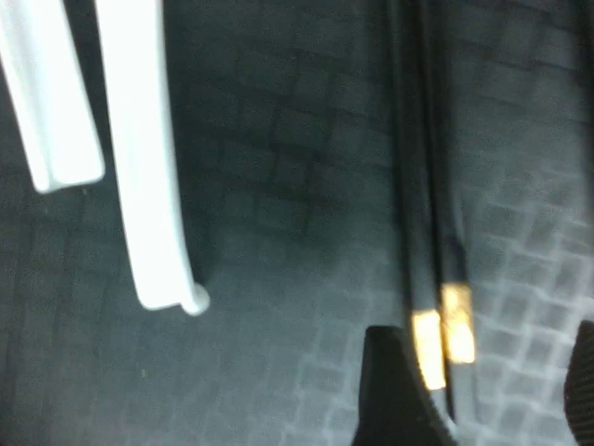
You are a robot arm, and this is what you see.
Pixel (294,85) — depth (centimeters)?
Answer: 13.7 cm.
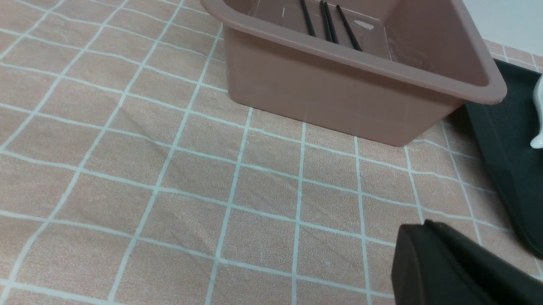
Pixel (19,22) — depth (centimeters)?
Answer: 31.3 cm.
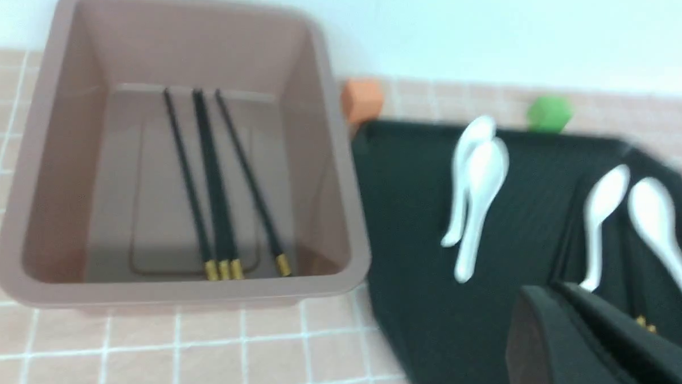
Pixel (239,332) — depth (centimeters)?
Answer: 39.1 cm.
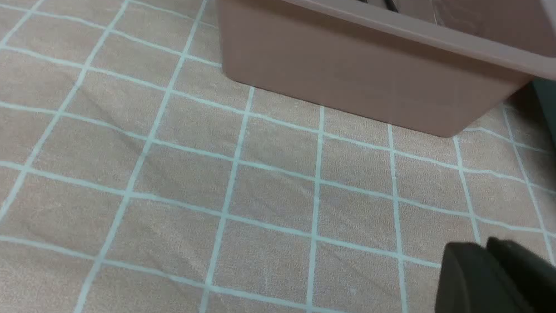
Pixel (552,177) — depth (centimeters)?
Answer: 34.5 cm.
